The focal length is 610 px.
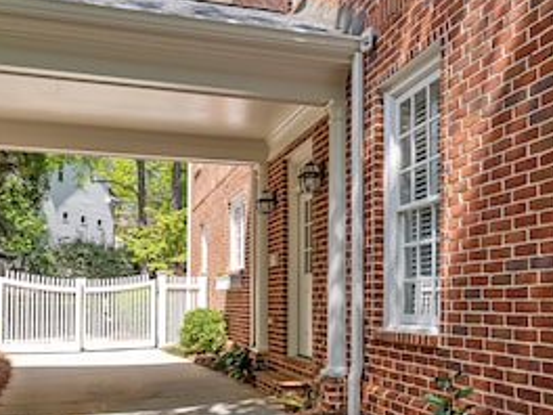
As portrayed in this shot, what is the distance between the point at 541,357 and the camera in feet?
8.71

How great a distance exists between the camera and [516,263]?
2.92 m

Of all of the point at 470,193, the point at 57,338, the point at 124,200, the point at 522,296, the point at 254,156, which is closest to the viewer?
the point at 522,296

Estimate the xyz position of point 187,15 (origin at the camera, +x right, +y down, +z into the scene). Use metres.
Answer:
(-0.66, -1.42, 4.86)

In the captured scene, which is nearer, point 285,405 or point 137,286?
point 285,405

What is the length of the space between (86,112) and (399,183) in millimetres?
4004

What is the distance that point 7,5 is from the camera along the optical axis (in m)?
4.48

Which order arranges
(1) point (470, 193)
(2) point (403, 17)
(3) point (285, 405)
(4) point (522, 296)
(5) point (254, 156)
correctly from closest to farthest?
(4) point (522, 296), (1) point (470, 193), (2) point (403, 17), (3) point (285, 405), (5) point (254, 156)

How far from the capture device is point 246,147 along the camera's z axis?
844 cm

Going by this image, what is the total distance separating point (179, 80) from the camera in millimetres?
5206

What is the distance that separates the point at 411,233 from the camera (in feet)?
14.3

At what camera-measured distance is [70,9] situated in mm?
4570

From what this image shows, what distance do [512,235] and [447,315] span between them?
746mm

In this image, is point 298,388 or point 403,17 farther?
point 298,388

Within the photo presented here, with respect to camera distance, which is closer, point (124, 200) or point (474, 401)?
point (474, 401)

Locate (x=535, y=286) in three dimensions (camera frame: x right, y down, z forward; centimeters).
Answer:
(121, 37, 276)

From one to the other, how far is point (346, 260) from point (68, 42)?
2.76 m

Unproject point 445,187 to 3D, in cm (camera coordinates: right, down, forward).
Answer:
(102, -10, 369)

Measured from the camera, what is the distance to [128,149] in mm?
7841

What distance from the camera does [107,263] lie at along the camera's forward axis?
72.1 feet

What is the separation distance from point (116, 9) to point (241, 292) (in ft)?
17.1

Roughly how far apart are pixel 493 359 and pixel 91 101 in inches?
197

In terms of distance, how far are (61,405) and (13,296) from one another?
6081mm
